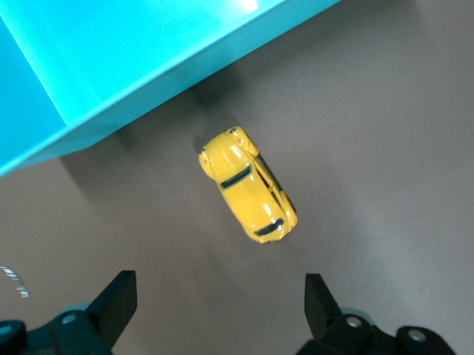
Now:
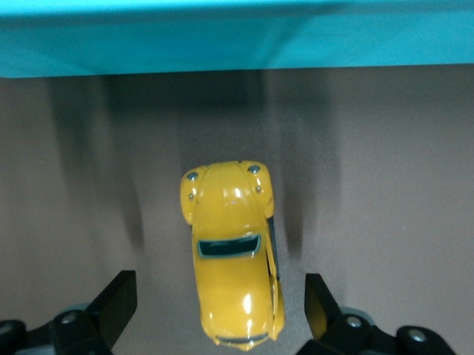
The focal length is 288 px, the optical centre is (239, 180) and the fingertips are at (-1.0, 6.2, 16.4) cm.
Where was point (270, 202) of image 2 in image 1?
[250, 144]
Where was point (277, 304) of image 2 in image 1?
[281, 199]
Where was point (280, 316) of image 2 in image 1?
[287, 205]
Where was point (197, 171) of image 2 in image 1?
[204, 147]
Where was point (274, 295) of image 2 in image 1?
[276, 194]
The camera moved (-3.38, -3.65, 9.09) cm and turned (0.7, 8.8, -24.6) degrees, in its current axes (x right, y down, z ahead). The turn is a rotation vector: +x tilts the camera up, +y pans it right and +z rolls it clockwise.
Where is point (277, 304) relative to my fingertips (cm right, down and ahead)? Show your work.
In image 1: (281, 199)
Lens distortion: small
Without the rotation = (281, 199) rotated by (-0.7, -8.8, 24.6) degrees = (225, 209)
Shift in y = 209 - 304 = -95 px
Pixels from centre = 209 - 180 = 29 px
Depth = (focal length * move down - pixels from centre * move ahead) / shift = (288 * (-3.65) - 29 * 9.09) / (-95) = (-1051.2 - 263.61) / (-95) = -1314.81 / (-95) = 13.8 cm
Right of the camera = (x - centre x) * depth / focal length = (277 - 239) * 13.8 / 288 = 1.8 cm
Down from the camera = (y - centre y) * depth / focal length = (304 - 180) * 13.8 / 288 = 5.9 cm
From the fingertips = (right, down, depth) - fingertips = (1.8, 5.9, 13.8) - (-1.0, 6.2, 16.4) = (2.8, -0.3, -2.6) cm
Would the fingertips close on that exact spot? maybe
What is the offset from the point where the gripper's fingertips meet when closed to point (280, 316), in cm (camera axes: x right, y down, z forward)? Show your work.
In image 1: (287, 205)
Lens distortion: small
Without the rotation = (287, 205) rotated by (-0.7, -8.8, 24.6) degrees = (228, 216)
Shift in y = 216 - 316 = -100 px
Pixels from centre = 216 - 180 = 36 px
Depth = (focal length * move down - pixels from centre * move ahead) / shift = (288 * (-3.65) - 36 * 9.09) / (-100) = (-1051.2 - 327.24) / (-100) = -1378.44 / (-100) = 13.8 cm
Right of the camera = (x - centre x) * depth / focal length = (280 - 239) * 13.8 / 288 = 2.0 cm
Down from the camera = (y - centre y) * depth / focal length = (316 - 180) * 13.8 / 288 = 6.5 cm
From the fingertips = (right, down, depth) - fingertips = (2.0, 6.5, 13.8) - (-1.0, 6.2, 16.4) = (3.0, 0.3, -2.6) cm
Would the fingertips close on that exact spot? maybe
